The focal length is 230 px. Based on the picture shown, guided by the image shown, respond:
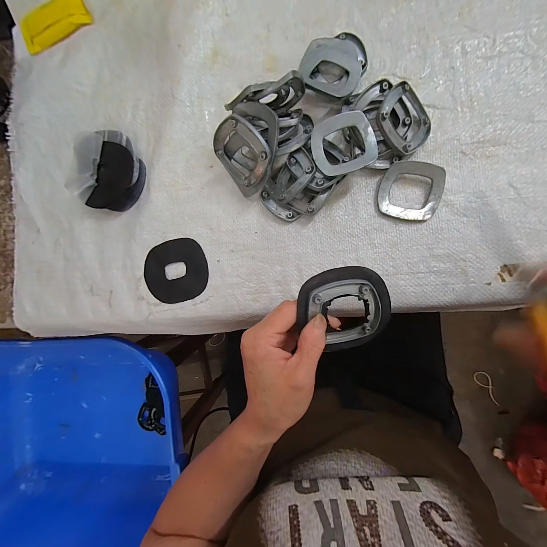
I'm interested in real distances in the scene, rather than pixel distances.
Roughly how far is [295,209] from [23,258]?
1.270 feet

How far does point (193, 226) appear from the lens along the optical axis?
290mm

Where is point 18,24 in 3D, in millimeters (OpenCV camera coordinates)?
(-359, -350, 327)

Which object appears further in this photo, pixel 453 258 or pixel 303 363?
pixel 453 258

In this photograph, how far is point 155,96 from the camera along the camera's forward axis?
0.30 metres

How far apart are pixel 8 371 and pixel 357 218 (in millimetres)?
901

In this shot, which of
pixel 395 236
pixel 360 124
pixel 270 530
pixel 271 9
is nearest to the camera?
pixel 270 530

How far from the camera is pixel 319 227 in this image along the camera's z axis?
266 mm

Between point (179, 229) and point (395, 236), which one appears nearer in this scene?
point (395, 236)

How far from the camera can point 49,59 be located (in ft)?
1.04

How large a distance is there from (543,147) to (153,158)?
427 mm

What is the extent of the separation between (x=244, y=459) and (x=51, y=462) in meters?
0.79

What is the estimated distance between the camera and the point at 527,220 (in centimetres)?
23.3

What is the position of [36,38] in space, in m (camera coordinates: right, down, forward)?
(-0.330, -0.326, 0.323)

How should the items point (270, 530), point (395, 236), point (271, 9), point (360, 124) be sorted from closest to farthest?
point (270, 530)
point (360, 124)
point (395, 236)
point (271, 9)

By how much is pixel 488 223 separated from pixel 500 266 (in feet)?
0.15

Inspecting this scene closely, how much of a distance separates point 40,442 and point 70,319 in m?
0.60

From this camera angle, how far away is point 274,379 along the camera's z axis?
6.86 inches

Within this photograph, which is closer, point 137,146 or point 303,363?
point 303,363

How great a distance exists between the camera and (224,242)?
28.2cm

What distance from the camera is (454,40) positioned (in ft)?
0.81

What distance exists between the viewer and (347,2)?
0.27 meters

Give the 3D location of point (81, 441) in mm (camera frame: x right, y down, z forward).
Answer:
(-499, 435, 603)
